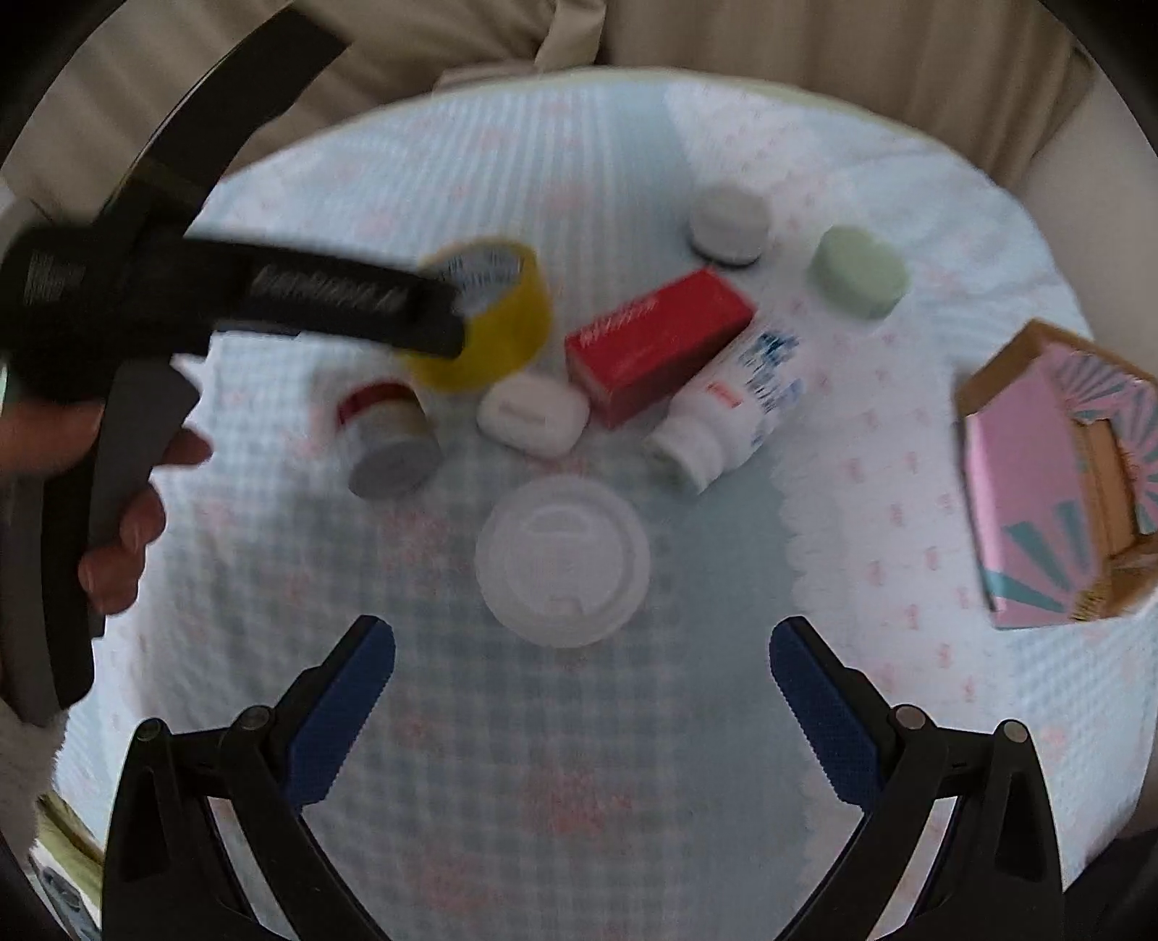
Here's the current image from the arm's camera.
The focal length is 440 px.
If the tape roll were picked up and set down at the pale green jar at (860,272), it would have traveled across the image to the right.
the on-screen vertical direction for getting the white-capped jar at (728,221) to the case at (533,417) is down
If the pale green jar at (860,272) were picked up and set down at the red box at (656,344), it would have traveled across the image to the left.
